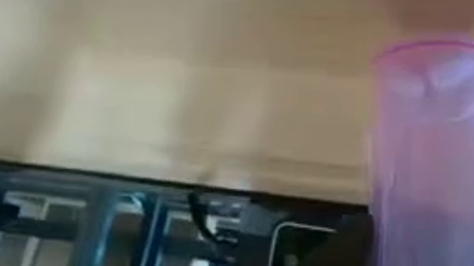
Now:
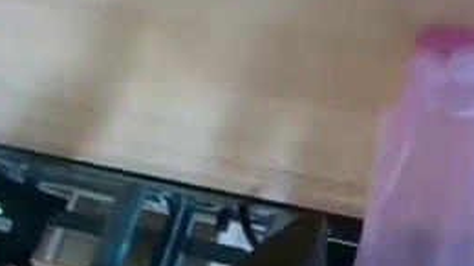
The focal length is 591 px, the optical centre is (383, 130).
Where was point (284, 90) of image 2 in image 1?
[221, 55]
